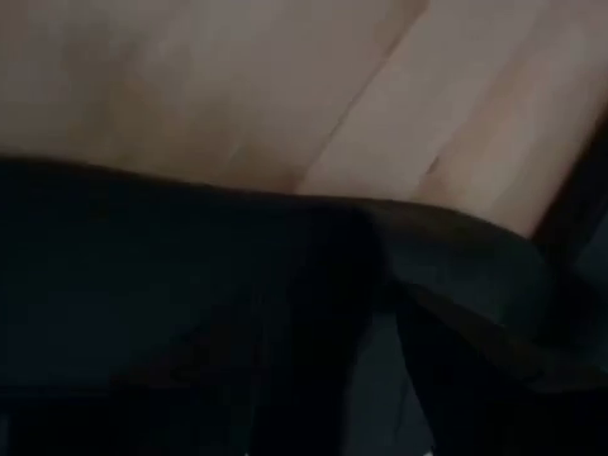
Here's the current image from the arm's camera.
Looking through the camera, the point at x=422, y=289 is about 99 mm away.
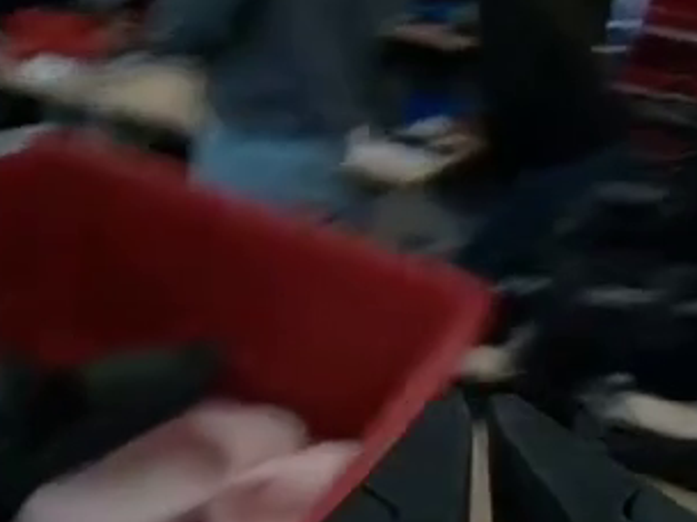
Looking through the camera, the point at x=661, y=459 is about 732 mm away.
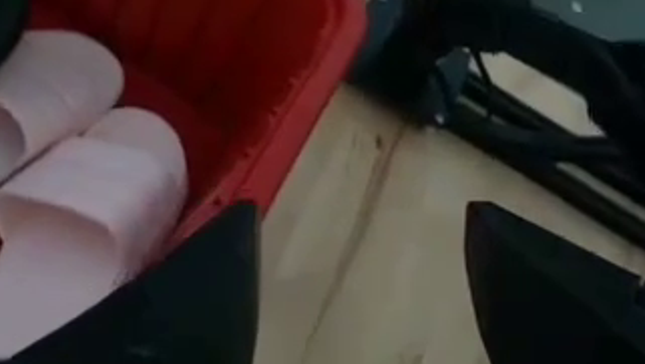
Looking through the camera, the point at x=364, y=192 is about 599 mm away.
